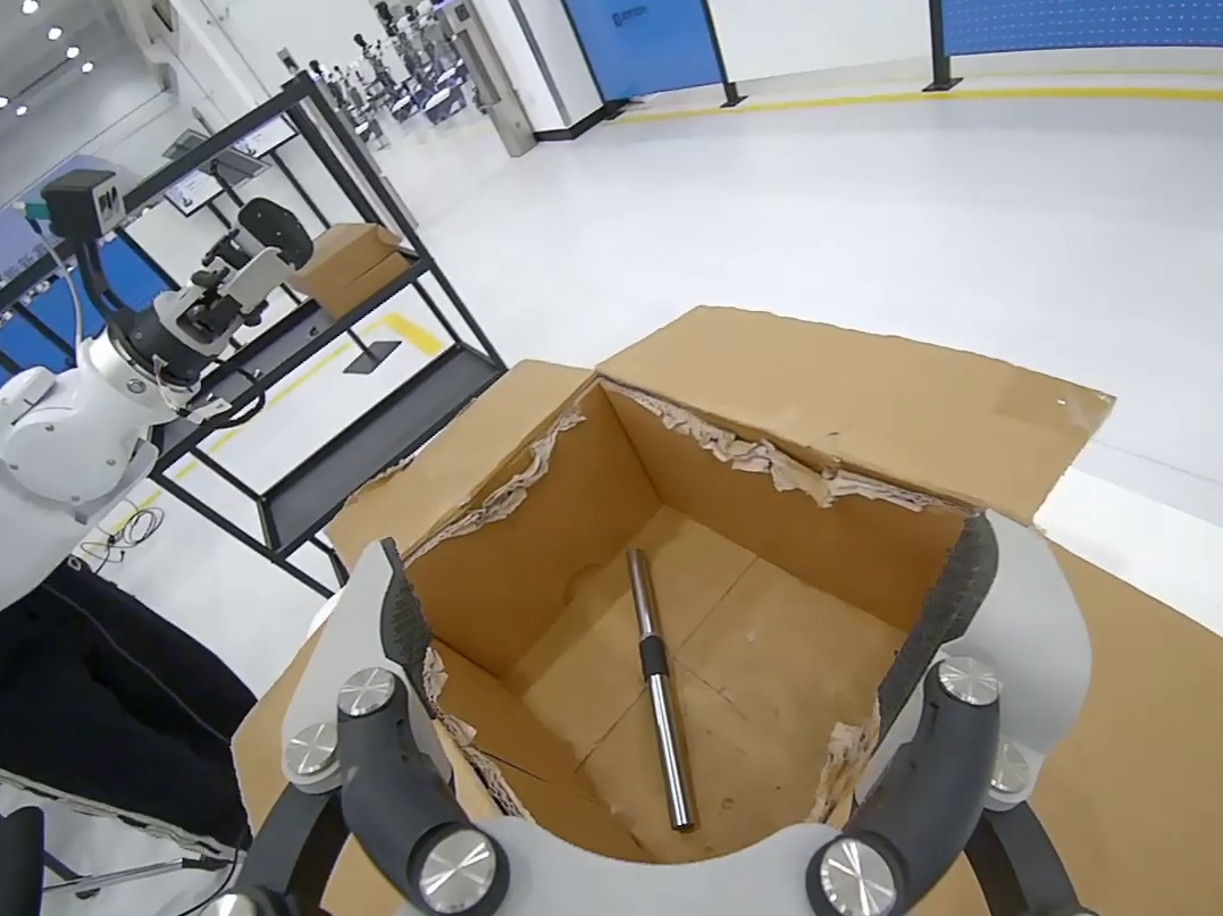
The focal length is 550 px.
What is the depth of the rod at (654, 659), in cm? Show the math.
Real size: about 21.6 cm
Edges: (634, 548), (686, 829)
Size in the image = sqrt((686 - 634)^2 + (829 - 548)^2) = 286 px
Distance from the camera = focal length * real size / size in the image = 550 * 21.6 / 286 = 41.5 cm
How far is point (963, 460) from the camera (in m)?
0.255
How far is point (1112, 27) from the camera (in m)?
1.781
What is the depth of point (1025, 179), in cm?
170.8
